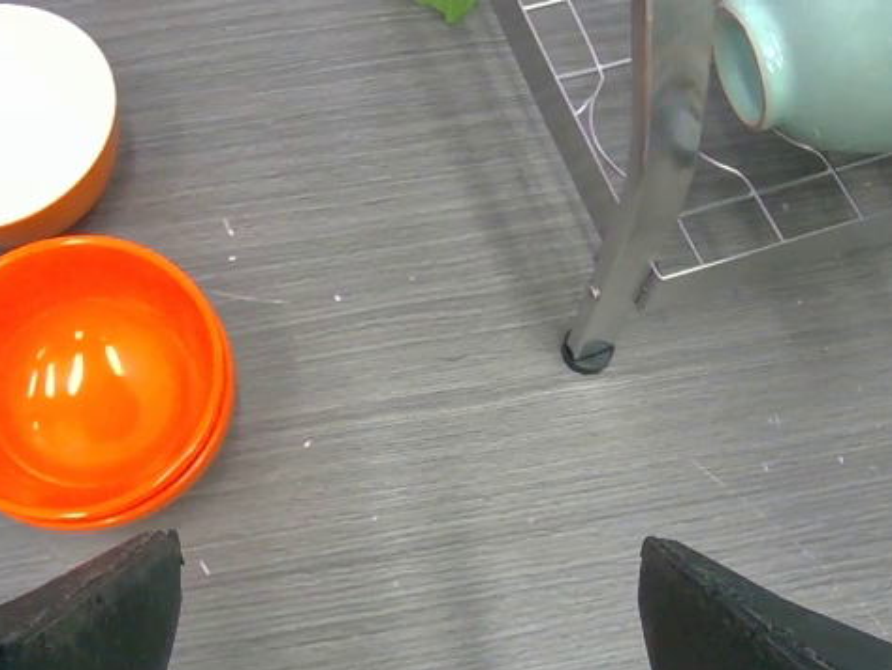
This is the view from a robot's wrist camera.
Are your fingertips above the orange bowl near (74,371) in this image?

No.

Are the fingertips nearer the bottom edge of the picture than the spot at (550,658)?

No.

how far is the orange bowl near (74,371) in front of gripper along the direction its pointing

Close to 6.0 in.

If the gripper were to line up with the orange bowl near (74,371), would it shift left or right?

My answer: left.

